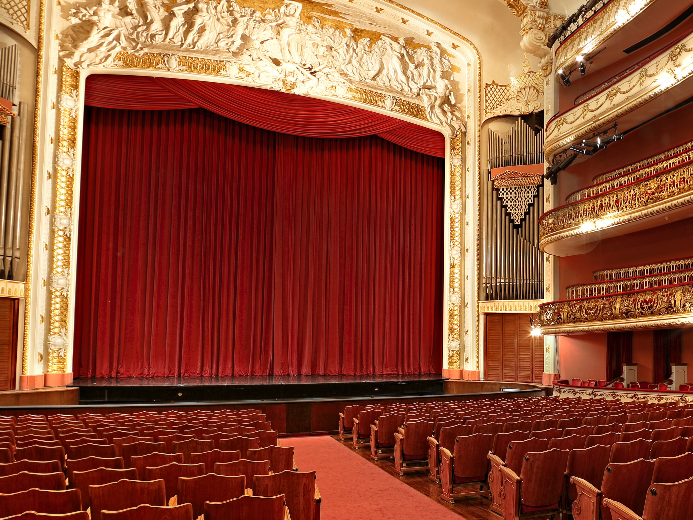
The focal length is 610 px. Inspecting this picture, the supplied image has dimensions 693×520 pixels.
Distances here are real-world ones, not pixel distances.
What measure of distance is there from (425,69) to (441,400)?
951 centimetres

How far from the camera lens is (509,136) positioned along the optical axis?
16097 millimetres

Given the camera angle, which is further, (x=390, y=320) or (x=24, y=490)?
(x=390, y=320)

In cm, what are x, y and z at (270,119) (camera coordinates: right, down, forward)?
(-164, -325, 1547)

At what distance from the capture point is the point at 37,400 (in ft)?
40.2

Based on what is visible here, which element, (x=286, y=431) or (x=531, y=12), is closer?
(x=286, y=431)

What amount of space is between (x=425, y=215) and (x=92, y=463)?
45.1 ft

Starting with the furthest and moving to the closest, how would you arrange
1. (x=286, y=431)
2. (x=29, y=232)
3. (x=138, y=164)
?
(x=138, y=164), (x=29, y=232), (x=286, y=431)

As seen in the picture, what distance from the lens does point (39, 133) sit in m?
13.2

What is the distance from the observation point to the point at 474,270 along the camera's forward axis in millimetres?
15899

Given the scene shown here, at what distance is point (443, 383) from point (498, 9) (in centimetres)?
1005

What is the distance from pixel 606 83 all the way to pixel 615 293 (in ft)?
15.8

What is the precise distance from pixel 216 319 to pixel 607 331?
960 centimetres

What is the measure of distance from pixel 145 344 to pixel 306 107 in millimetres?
6736

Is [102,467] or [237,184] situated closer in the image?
[102,467]

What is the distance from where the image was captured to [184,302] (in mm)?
15488

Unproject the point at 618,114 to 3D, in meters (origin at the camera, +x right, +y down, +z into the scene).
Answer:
(6.02, -3.21, 12.86)

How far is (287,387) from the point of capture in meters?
12.6

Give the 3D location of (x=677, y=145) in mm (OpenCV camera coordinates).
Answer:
(7580, -2640, 13045)

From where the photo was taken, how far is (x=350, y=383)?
12782 mm

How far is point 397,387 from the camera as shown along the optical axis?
13.4m

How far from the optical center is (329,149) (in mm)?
16902

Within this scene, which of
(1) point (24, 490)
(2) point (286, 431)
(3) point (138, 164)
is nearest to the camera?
(1) point (24, 490)
